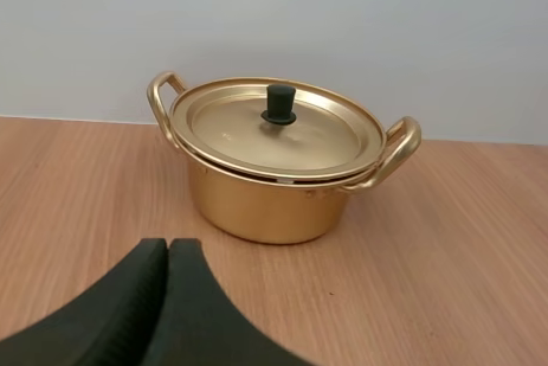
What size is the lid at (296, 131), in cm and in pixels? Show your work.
Actual span ≈ 16.0 cm
Opposite edges: (172, 110), (383, 147)
Span in the image = √((383 - 172)² + (147 - 110)²) = 214 px
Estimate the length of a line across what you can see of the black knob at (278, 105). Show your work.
Actual span ≈ 3.0 cm
Opposite edges: (278, 84), (278, 124)
Span in the image = 124 - 84 = 40 px
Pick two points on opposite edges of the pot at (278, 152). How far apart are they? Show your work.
Actual span ≈ 12.4 cm
Opposite edges: (276, 243), (286, 80)
Span in the image = √((286 - 276)² + (243 - 80)²) = 163 px
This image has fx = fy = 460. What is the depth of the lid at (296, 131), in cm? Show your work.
Depth = focal length × actual span / span in the image = 460 × 16.0 / 214 = 34.4 cm
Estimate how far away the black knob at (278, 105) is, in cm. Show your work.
Depth = focal length × actual span / span in the image = 460 × 3.0 / 40 = 34.5 cm
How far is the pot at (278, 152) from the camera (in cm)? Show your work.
Depth = focal length × actual span / span in the image = 460 × 12.4 / 163 = 35.0 cm
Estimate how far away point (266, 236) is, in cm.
33.6
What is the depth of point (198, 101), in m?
0.380
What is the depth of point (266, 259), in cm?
32.9
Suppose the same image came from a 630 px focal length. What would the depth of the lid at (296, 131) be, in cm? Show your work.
Depth = focal length × actual span / span in the image = 630 × 16.0 / 214 = 47.1 cm
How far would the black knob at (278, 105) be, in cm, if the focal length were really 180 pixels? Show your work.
Depth = focal length × actual span / span in the image = 180 × 3.0 / 40 = 13.5 cm
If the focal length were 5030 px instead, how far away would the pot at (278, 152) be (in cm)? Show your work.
Depth = focal length × actual span / span in the image = 5030 × 12.4 / 163 = 382.7 cm
